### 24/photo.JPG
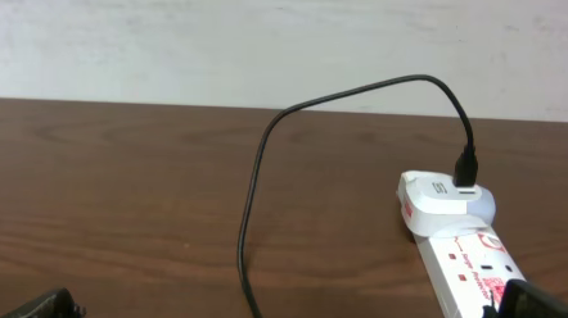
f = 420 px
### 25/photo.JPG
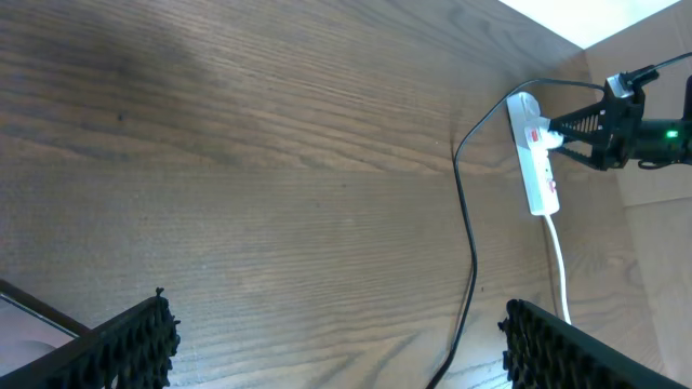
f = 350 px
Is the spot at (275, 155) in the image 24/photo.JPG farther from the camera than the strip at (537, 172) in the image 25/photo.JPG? nope
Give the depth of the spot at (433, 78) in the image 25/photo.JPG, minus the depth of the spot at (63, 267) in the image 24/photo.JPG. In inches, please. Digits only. 6.7
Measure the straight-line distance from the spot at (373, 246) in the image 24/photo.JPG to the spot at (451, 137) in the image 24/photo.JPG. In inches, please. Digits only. 10.2
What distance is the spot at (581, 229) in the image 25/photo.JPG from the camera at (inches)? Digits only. 27.0
